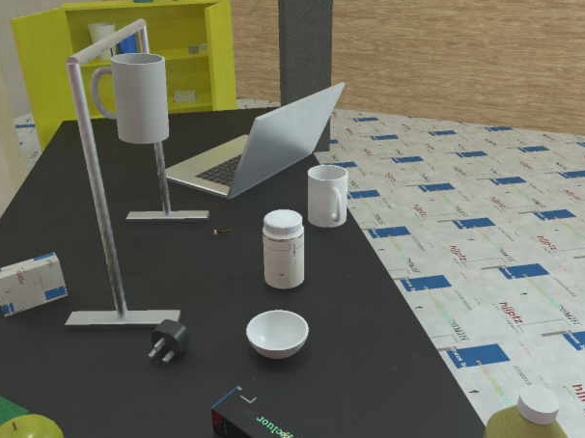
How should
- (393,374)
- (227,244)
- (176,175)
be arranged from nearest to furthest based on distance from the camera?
1. (393,374)
2. (227,244)
3. (176,175)

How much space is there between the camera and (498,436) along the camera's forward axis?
45.3cm

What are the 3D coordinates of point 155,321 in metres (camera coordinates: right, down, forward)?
(-0.195, 0.147, 0.761)

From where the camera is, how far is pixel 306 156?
136.0cm

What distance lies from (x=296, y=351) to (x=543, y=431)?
0.330m

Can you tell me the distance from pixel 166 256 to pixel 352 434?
0.482m

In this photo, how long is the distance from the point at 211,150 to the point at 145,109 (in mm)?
633

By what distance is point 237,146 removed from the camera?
4.597ft

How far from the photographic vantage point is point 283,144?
118.2 centimetres

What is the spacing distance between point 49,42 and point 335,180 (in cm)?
118.4

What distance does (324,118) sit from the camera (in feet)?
4.217

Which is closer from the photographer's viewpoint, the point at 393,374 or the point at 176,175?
the point at 393,374

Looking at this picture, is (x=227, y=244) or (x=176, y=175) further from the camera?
(x=176, y=175)

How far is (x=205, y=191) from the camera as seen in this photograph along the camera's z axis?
46.14 inches

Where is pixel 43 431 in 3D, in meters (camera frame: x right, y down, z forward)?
(-0.247, 0.211, 0.529)

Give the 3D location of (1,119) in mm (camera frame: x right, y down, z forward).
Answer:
(-1256, -431, 2295)

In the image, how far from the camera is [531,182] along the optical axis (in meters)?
2.693

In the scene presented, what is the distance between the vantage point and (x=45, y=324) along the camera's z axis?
77.6cm

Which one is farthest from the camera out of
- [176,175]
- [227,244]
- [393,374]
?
[176,175]

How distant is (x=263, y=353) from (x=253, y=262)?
0.828 feet

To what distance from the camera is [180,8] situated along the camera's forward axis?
6.563ft

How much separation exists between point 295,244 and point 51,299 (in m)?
0.388
